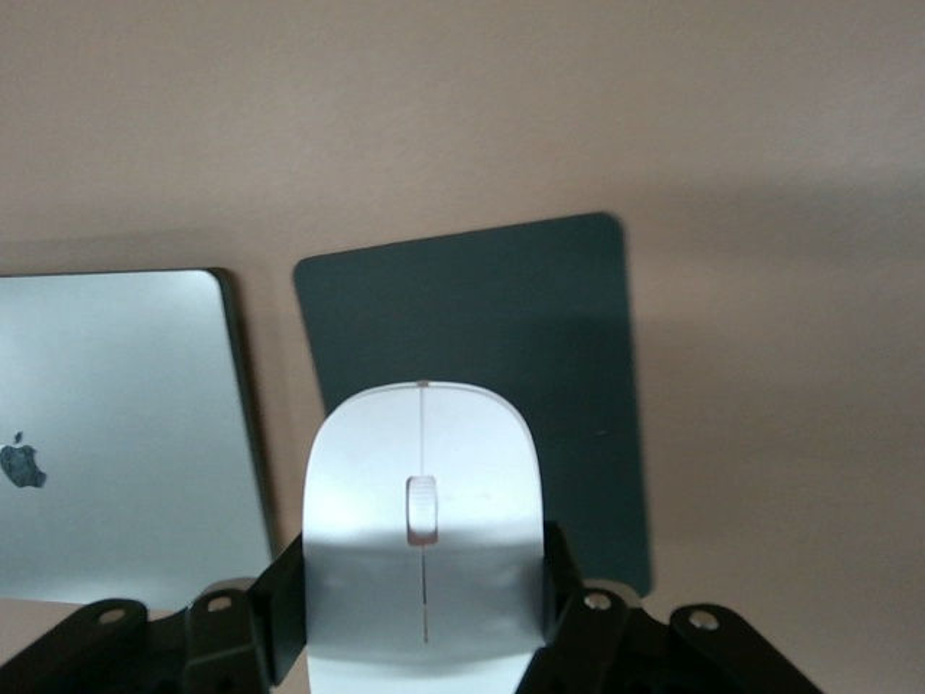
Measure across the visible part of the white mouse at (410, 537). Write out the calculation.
Real size ~ 5.8 cm
Opposite edges: (304, 537), (542, 537)
Size in pixels = 542 - 304 = 238 px
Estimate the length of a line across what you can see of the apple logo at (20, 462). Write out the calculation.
Real size ~ 2.9 cm
Opposite edges: (8, 446), (38, 486)
Size in pixels = sqrt((38 - 8)**2 + (486 - 446)**2) = 50 px
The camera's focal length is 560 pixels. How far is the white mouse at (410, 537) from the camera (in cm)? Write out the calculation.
Distance = focal length * real size / size in pixels = 560 * 5.8 / 238 = 13.6 cm
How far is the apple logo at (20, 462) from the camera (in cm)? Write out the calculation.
Distance = focal length * real size / size in pixels = 560 * 2.9 / 50 = 32.5 cm
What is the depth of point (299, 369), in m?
0.296
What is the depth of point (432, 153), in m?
0.255
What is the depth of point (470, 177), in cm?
25.5
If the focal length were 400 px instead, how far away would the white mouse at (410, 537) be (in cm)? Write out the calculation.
Distance = focal length * real size / size in pixels = 400 * 5.8 / 238 = 9.7 cm
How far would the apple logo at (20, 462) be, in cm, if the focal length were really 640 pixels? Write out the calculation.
Distance = focal length * real size / size in pixels = 640 * 2.9 / 50 = 37.1 cm
